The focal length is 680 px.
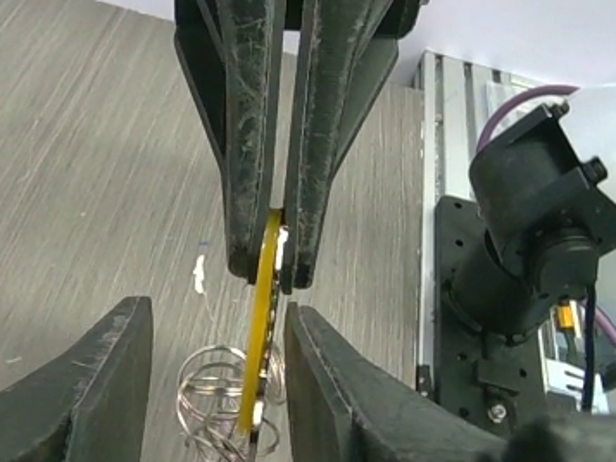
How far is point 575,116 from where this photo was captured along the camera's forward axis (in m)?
0.377

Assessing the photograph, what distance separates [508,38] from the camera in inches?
27.25

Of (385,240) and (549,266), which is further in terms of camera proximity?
(385,240)

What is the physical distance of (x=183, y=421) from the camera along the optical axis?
0.370 m

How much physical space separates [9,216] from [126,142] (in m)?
0.113

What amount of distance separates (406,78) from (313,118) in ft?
2.057

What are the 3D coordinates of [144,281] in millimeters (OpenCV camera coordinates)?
(-107, 33, 434)

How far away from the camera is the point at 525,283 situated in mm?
415

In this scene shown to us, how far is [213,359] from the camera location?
1.347 feet

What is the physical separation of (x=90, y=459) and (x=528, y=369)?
0.419 meters

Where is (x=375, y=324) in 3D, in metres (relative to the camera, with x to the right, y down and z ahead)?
(0.044, 0.063, 0.463)

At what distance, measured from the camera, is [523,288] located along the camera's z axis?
1.392 feet

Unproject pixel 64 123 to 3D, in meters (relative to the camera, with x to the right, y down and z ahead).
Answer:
(-0.189, -0.084, 0.509)

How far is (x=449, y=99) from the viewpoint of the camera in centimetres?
66.2

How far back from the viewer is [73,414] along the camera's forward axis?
7.9 centimetres

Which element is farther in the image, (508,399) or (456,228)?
(456,228)

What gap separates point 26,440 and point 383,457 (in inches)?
1.46

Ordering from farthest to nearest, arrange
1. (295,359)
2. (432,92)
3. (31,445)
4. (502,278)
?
(432,92) → (502,278) → (295,359) → (31,445)

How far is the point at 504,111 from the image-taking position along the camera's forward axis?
594 mm

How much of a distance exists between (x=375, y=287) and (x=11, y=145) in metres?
0.285

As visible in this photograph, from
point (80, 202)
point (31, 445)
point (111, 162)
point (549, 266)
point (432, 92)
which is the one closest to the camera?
point (31, 445)

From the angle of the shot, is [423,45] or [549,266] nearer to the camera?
[549,266]

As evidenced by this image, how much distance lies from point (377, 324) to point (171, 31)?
343 millimetres
